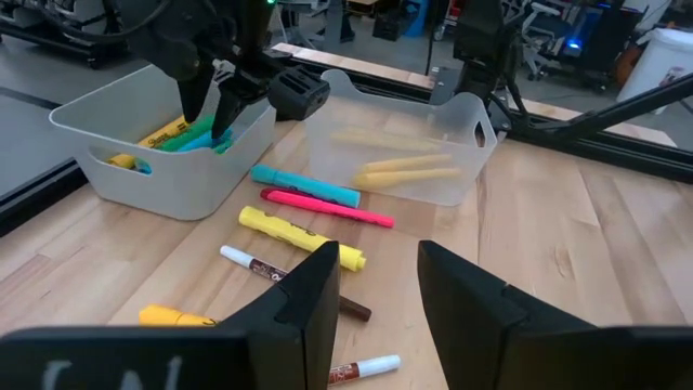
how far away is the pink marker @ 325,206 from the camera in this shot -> around 35.0 centimetres
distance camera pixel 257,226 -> around 31.7 centimetres
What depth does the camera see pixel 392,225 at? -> around 34.8 centimetres
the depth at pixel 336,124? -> around 35.3 centimetres
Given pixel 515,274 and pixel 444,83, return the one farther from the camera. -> pixel 444,83
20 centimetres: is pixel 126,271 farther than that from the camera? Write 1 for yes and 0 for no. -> 1
